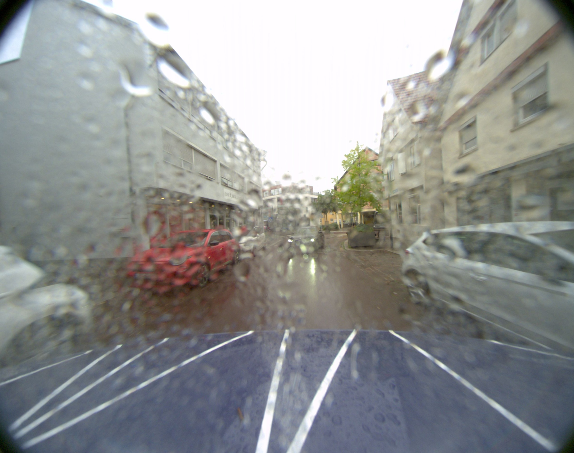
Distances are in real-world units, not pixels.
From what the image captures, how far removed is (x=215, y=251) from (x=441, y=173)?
11843 millimetres

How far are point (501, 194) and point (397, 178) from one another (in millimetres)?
8617

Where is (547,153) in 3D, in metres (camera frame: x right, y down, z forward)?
(6.79, -1.98, 5.27)

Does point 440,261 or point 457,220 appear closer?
point 440,261

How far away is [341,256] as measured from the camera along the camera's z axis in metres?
10.5

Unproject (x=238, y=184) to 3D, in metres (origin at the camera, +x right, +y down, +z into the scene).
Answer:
(-4.08, -3.65, 16.59)

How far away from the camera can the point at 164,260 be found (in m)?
4.74

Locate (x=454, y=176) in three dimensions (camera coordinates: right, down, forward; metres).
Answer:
(7.67, -2.41, 9.26)

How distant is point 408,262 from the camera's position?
3.93 metres

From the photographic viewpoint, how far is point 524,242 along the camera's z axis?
92.8 inches

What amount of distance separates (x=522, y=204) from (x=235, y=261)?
9.34 m

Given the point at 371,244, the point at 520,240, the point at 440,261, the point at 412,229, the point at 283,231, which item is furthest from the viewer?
the point at 283,231

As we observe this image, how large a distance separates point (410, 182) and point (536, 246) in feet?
40.1

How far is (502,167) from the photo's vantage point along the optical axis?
6690 millimetres

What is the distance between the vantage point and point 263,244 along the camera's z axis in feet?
42.1

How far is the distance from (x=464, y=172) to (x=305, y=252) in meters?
8.46

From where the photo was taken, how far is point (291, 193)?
53.5m

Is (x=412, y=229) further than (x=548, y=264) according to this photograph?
Yes

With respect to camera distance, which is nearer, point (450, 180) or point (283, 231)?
point (450, 180)

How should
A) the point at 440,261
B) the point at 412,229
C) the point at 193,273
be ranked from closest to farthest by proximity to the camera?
the point at 440,261 < the point at 193,273 < the point at 412,229

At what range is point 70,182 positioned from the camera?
28.0 feet

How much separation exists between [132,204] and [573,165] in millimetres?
12735

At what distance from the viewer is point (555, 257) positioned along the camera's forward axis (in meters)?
1.95
